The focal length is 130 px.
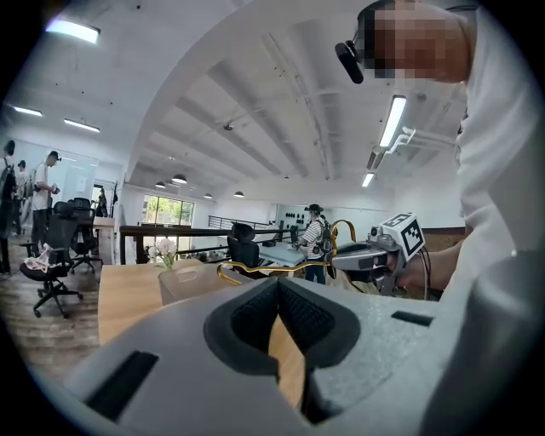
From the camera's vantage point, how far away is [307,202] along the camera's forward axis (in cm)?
564.3

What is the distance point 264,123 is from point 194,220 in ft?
20.707

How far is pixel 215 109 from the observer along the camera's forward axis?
2468 millimetres

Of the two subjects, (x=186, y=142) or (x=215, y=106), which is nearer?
(x=215, y=106)

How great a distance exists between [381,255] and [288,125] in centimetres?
364.2

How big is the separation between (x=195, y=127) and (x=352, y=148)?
4674 millimetres

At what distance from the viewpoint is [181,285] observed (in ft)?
1.256

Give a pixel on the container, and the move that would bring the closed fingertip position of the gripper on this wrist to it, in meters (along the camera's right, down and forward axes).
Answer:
(189, 283), offset (-0.337, 0.209, 0.306)

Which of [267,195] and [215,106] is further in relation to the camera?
[267,195]

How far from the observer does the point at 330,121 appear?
2350mm

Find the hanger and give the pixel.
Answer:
(264, 270)

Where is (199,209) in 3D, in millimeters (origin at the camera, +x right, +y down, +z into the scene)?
(-4277, -364, 6821)

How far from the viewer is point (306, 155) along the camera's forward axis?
424.9 cm

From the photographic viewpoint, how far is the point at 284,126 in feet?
9.683

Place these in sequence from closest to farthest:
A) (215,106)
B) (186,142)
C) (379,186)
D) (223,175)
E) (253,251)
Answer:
(253,251) < (215,106) < (186,142) < (379,186) < (223,175)

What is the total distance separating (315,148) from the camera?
11.943 feet

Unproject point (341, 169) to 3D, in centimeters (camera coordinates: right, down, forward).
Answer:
(262.3, -184.3, 451.1)

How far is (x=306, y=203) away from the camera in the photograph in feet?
18.574

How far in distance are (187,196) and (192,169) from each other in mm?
1491
